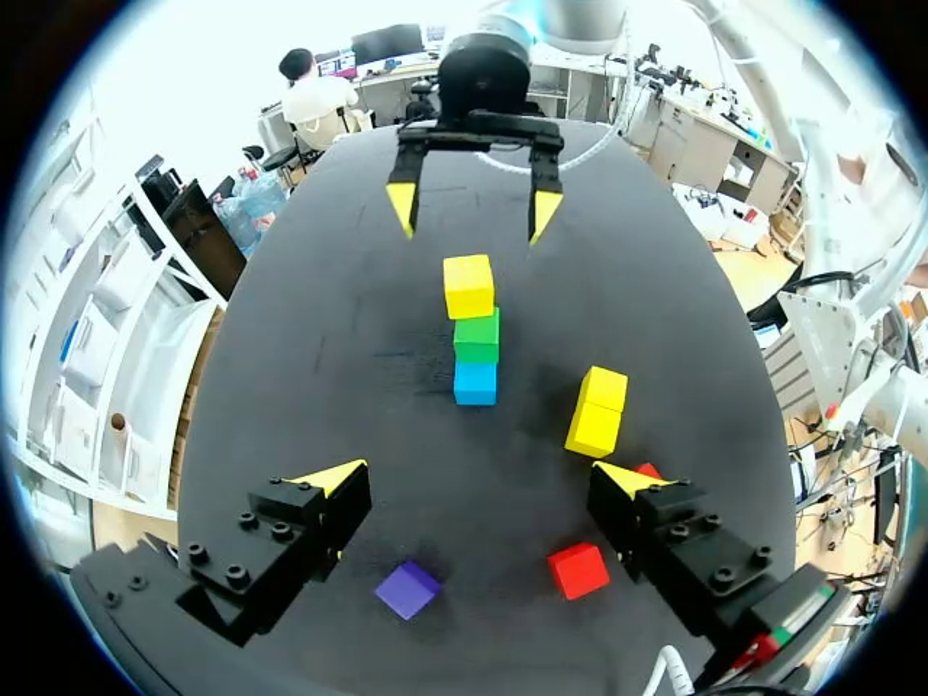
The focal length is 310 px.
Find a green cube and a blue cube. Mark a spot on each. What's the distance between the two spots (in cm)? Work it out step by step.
Green cube: at (474, 334), depth ≈ 20.3 cm
Blue cube: at (474, 377), depth ≈ 21.9 cm
Offset in the image plane ≈ 3.0 cm
Depth offset = 21.9 − 20.3 = 1.6 cm
Straight-line distance = √(offset in the image plane² + depth offset²) = √(3.0² + 1.6²) = 3.4 cm
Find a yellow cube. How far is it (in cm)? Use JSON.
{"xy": [469, 276], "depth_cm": 18.9}
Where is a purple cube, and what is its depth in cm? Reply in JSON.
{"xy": [411, 587], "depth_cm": 15.0}
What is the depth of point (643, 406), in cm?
23.4
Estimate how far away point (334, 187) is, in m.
0.428
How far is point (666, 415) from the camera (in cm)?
22.9
